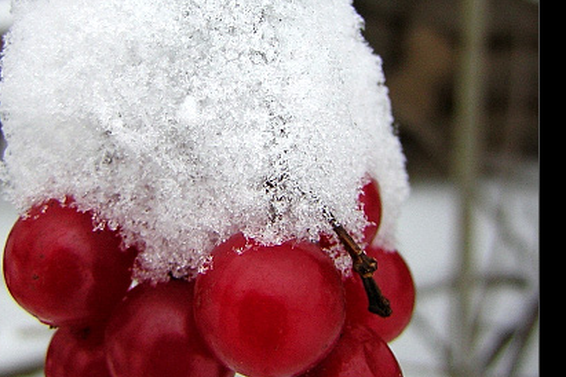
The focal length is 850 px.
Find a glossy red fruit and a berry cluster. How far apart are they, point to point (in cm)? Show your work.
Glossy red fruit: at (269, 306), depth ≈ 5.2 cm
Berry cluster: at (211, 325), depth ≈ 5.4 cm
Gap in the image plane ≈ 0.4 cm
Depth gap = 5.4 − 5.2 = 0.2 cm
Straight-line distance = √(gap in the image plane² + depth gap²) = √(0.4² + 0.2²) = 0.4 cm
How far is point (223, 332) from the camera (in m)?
0.05
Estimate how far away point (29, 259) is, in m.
0.06
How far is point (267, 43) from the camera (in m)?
0.06
